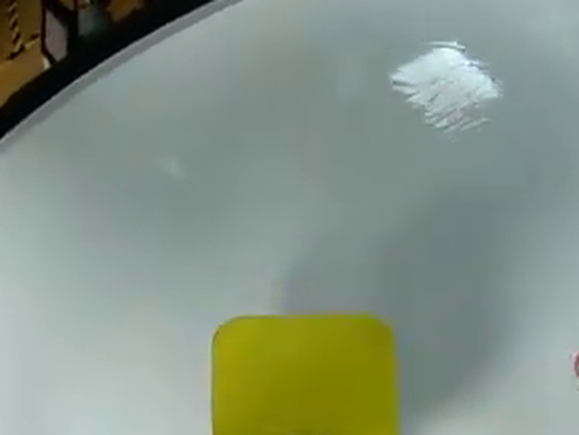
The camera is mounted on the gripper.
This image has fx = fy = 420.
How far does the camera sit from the point at (x=339, y=191)?
A. 14 cm B. 10 cm C. 7 cm D. 20 cm
D
How far off is the point at (x=577, y=151) from whoever took this picture?
A. 10 cm B. 19 cm C. 5 cm
B
Which of the point at (x=523, y=175) and the point at (x=431, y=423) is at the greater distance from the camera?
A. the point at (x=431, y=423) B. the point at (x=523, y=175)
B
Tell me by how much the point at (x=547, y=221) is farther from the camera than the point at (x=309, y=333).
A. 4 cm B. 8 cm C. 2 cm D. 1 cm
B
dist the point at (x=309, y=333) to the point at (x=491, y=279)?
A. 11 cm B. 6 cm
A
What is the Euclidean distance between the point at (x=547, y=221) and the point at (x=577, y=151)? I need it in cm. A rough figure will do.
5 cm.
Let me check the distance from the point at (x=339, y=191) to the point at (x=431, y=423).
A. 6 cm B. 11 cm C. 3 cm
B
